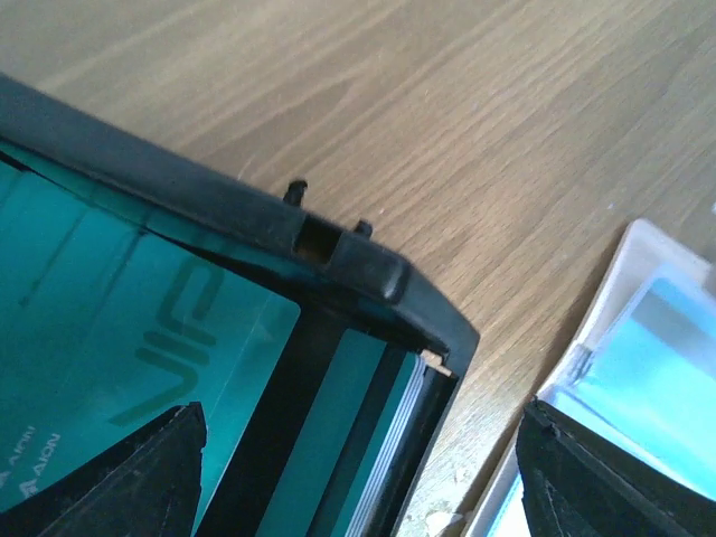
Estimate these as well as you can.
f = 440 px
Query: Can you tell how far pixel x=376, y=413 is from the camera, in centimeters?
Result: About 10.8 cm from the camera.
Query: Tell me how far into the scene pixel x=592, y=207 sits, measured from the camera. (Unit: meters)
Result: I'd estimate 0.173 m.
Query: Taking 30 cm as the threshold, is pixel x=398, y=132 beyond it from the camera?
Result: no
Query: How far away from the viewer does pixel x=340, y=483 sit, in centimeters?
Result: Its depth is about 11.0 cm.
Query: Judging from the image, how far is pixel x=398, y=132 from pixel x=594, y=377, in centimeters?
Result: It's about 11.4 cm.
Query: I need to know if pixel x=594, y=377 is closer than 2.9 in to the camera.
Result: no
